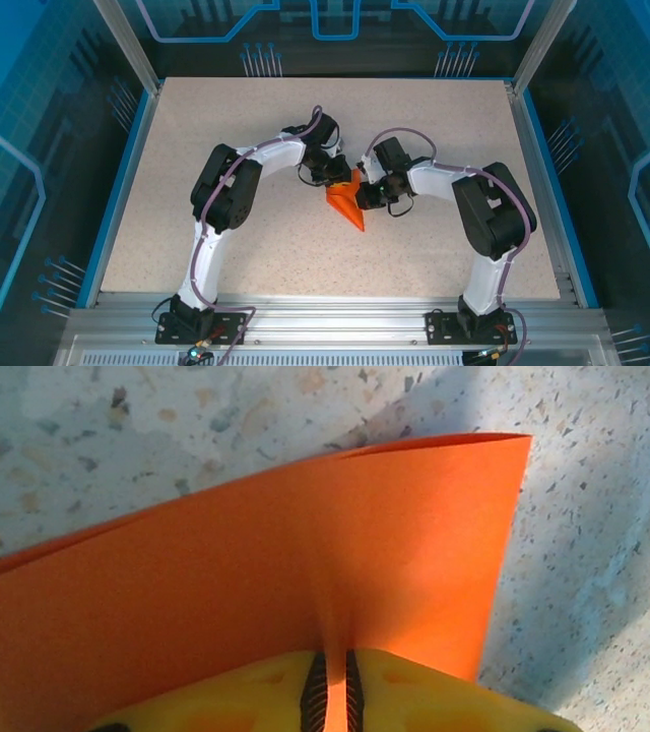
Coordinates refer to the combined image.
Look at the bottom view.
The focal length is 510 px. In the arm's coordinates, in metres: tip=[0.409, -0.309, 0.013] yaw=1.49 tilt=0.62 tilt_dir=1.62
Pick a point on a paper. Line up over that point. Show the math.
Paper: at (234, 577)
Going straight down, the gripper lands at: (330, 668)
Gap right in the picture: about -0.017 m
Gap up in the picture: about 0.026 m
Picture right, in the arm's axes = (cos(yaw), sin(yaw)) = (cos(1.49), sin(1.49)) = (0.081, 0.997)
Picture up, in the arm's axes = (-sin(yaw), cos(yaw)) = (-0.997, 0.081)
Move = gap right * picture right + gap up * picture up = -0.017 * (0.081, 0.997) + 0.026 * (-0.997, 0.081) = (-0.027, -0.015) m
New position = tip + move = (0.409, -0.309) + (-0.027, -0.015) = (0.382, -0.324) m
Distance to move = sqrt((-0.027)^2 + (-0.015)^2) = 0.031 m
Lined up already (within 0.02 m)? 0.031 >= 0.02, so no
